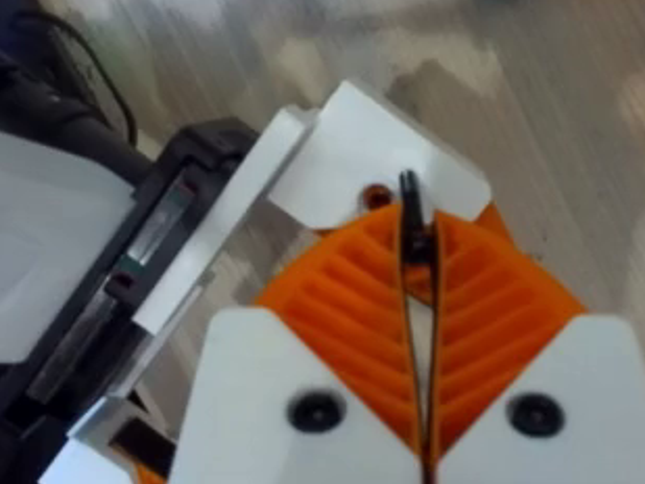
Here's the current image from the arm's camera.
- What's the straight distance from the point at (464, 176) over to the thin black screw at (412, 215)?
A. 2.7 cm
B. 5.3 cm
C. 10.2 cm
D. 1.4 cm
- A.
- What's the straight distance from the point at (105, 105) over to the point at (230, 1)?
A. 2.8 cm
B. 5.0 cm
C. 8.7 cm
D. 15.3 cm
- C.
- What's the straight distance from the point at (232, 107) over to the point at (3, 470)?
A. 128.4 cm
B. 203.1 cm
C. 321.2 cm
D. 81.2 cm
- A.
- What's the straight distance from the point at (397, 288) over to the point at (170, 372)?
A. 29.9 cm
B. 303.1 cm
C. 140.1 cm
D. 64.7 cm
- A.
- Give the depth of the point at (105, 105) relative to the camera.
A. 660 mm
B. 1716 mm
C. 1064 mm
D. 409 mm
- D.
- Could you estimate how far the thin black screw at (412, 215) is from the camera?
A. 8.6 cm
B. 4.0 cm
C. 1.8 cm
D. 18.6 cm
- D.
